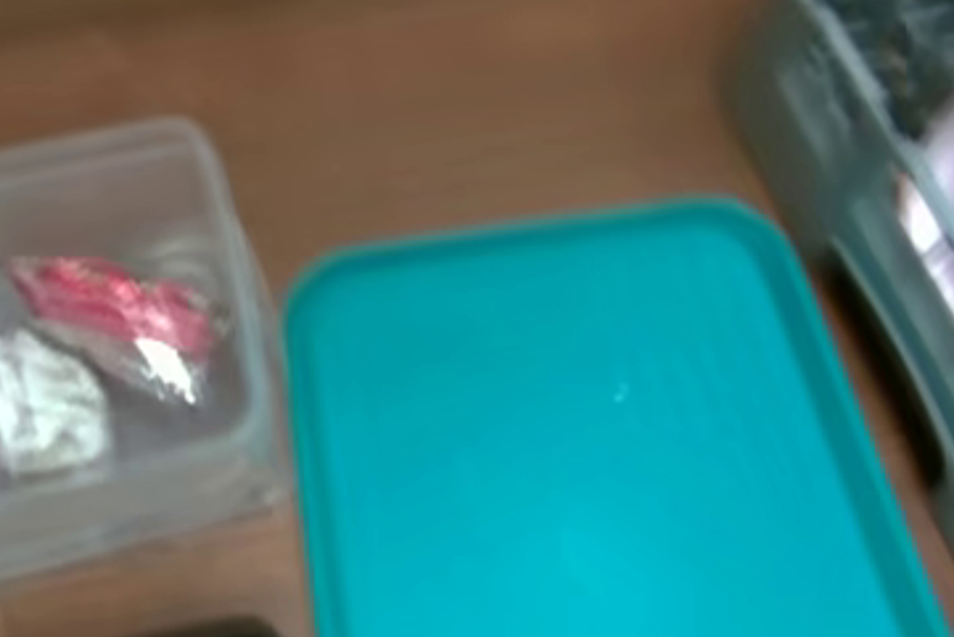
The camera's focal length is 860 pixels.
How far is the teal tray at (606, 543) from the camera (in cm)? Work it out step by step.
True size ~ 30.4 cm
Edges: (314, 587), (899, 516)
Apparent size = sqrt((899 - 314)**2 + (587 - 516)**2) = 589 px
Depth = focal length * true size / apparent size = 860 * 30.4 / 589 = 44.4 cm
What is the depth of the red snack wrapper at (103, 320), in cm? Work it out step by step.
True size ~ 10.5 cm
Edges: (25, 298), (210, 352)
Apparent size = sqrt((210 - 25)**2 + (352 - 298)**2) = 193 px
Depth = focal length * true size / apparent size = 860 * 10.5 / 193 = 46.8 cm
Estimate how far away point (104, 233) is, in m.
0.489
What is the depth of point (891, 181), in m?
0.442
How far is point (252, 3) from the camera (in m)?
0.616
